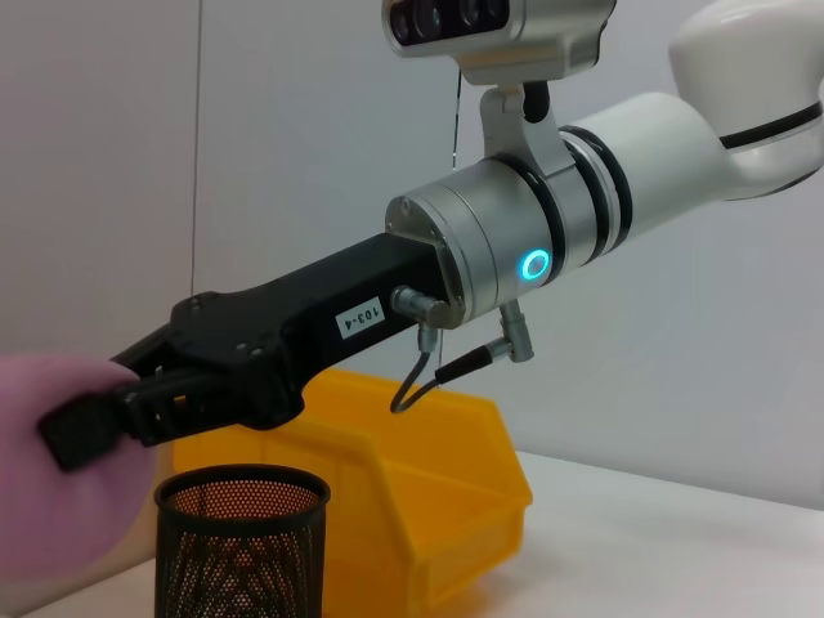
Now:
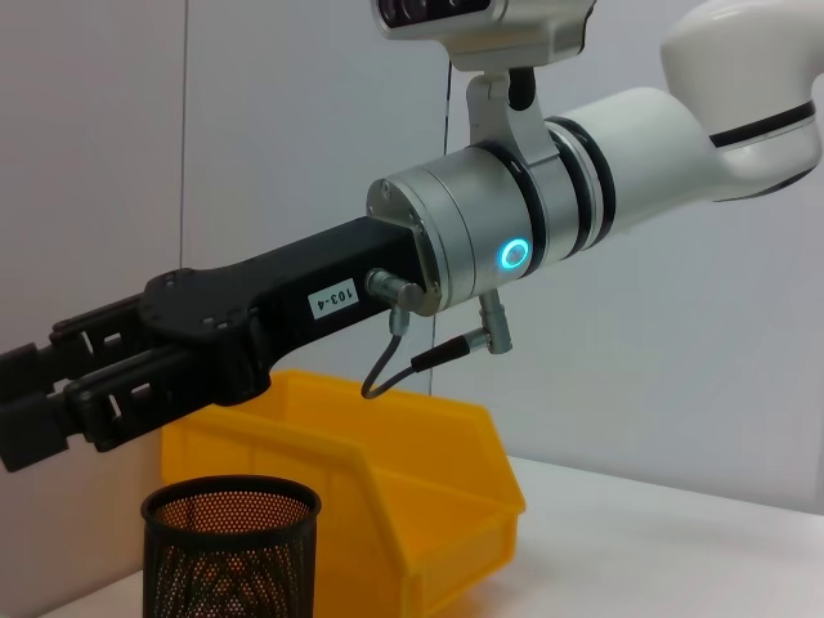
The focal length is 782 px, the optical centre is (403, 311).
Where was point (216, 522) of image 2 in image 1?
[228, 510]
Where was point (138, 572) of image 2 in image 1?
[150, 560]
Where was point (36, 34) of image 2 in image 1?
[54, 29]
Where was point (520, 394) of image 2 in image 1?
[529, 389]
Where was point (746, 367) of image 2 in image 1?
[754, 364]
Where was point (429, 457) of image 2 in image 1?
[437, 450]
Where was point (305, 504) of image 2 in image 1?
[315, 492]
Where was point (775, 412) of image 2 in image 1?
[783, 409]
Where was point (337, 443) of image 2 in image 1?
[347, 434]
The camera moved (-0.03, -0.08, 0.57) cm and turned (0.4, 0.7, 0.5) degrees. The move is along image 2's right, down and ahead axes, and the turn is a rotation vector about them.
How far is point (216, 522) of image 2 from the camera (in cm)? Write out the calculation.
In image 1: (228, 510)
Lens distortion: small
Corrected for the turn = (228, 510) rotated by (-0.4, -0.7, -0.5) degrees = (219, 518)
Shift in y = 518 - 522 = -4 px, too small to triangulate
Estimated depth ≈ 40.8 cm
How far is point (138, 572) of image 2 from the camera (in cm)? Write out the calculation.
In image 1: (150, 560)
Lens distortion: small
Corrected for the turn = (150, 560) rotated by (-0.4, -0.7, -0.5) degrees = (141, 569)
Shift in x = 141 - 138 = 3 px, too small to triangulate
Estimated depth ≈ 53.2 cm
